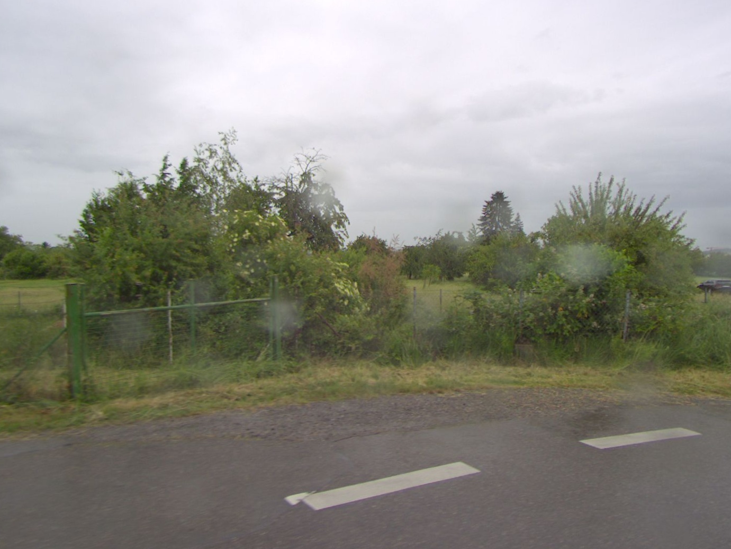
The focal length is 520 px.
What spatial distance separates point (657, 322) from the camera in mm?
9566

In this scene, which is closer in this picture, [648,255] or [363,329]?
[363,329]

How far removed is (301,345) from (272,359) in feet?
6.07

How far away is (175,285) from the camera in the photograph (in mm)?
12258

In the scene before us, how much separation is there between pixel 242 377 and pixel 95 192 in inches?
702

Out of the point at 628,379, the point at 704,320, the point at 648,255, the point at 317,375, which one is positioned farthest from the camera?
the point at 648,255

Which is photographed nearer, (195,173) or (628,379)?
(628,379)

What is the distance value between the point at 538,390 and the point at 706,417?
3.98 m

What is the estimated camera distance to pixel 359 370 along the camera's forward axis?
27.2 feet

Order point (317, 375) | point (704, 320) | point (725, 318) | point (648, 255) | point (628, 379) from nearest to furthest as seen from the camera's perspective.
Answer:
point (317, 375) → point (628, 379) → point (704, 320) → point (725, 318) → point (648, 255)

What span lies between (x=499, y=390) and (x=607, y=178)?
24099mm

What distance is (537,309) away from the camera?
398 inches

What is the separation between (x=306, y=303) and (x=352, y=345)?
1245 millimetres

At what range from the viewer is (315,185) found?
143ft

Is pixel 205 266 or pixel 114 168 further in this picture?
pixel 114 168

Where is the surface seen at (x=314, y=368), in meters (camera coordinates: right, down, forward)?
(-0.91, 1.56, 9.00)

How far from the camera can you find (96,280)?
41.6 feet

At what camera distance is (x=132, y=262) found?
10.4 metres

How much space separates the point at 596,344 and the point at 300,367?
5.41 metres

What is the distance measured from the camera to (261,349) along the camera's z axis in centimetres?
1014

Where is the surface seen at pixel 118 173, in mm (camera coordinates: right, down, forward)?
(-9878, -3904, 20439)

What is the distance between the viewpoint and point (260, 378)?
24.8 ft

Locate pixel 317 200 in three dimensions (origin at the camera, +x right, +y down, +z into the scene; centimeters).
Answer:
(-392, -580, 4261)
